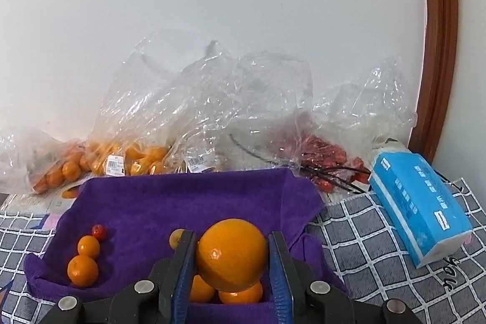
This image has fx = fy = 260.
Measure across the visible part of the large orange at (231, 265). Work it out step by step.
Real size ≈ 3.3 cm
Opposite edges: (231, 218), (231, 292)
Apparent size = 292 - 218 = 74 px
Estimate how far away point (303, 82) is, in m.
0.289
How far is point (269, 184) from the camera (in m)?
0.360
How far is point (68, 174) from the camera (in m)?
0.440
